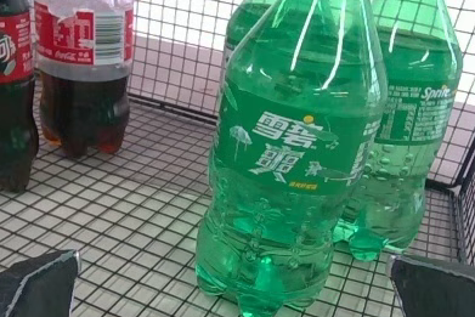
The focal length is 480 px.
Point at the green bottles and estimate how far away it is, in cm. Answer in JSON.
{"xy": [295, 154], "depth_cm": 18.1}
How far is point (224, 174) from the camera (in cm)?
20.3
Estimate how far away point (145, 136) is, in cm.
40.9
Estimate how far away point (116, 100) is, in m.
0.340
